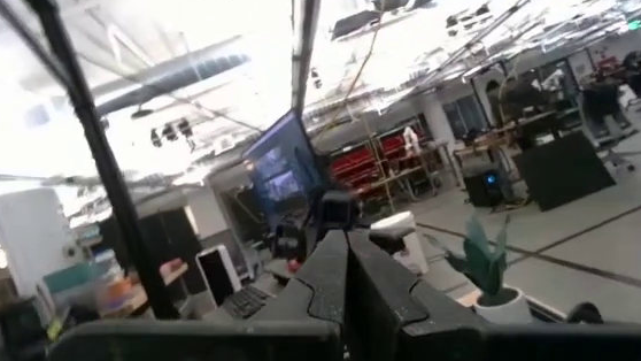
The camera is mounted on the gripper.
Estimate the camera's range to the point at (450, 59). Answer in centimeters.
The point at (450, 59) sits about 534.5 cm away.
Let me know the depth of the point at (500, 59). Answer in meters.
Around 5.264 m.
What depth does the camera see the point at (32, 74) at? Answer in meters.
Around 3.399 m.
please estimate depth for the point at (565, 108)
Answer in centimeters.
I'd estimate 487.8 cm.
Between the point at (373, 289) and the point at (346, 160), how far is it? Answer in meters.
About 5.254 m.
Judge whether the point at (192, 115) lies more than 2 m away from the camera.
Yep
